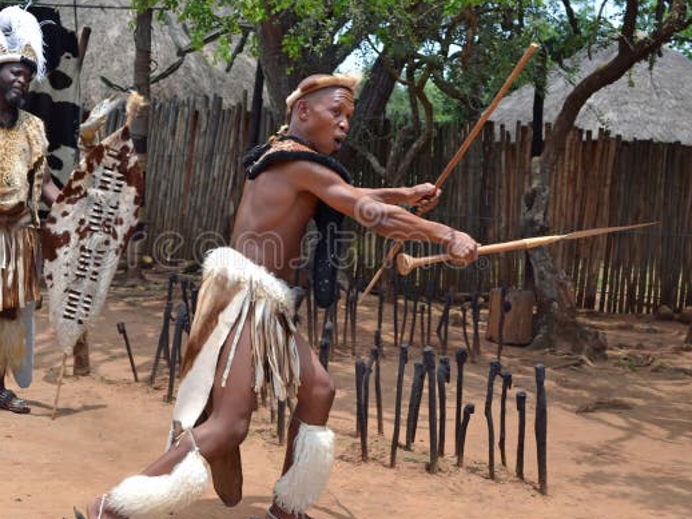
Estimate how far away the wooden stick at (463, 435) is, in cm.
463.3
